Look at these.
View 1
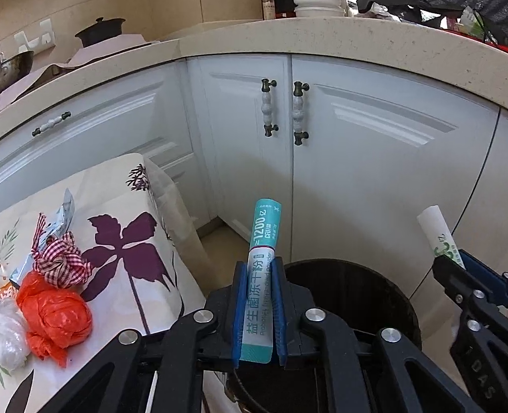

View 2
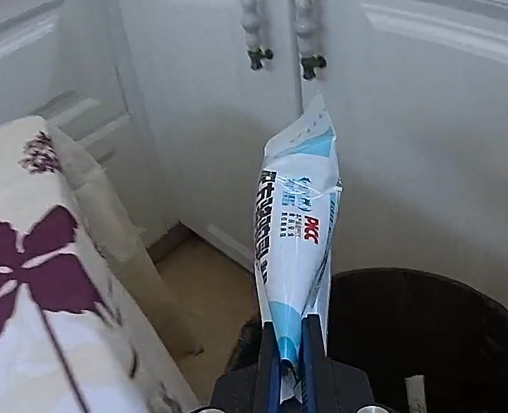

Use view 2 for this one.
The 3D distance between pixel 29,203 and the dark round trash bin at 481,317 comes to three hundred eighty-four millimetres.
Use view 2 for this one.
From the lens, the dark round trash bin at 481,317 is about three hundred fifty-four millimetres away.
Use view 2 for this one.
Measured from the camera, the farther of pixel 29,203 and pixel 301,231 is pixel 29,203.
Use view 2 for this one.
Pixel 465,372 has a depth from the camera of three hundred seventy-eight millimetres.
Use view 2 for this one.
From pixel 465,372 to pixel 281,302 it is three hundred fifty-nine millimetres.
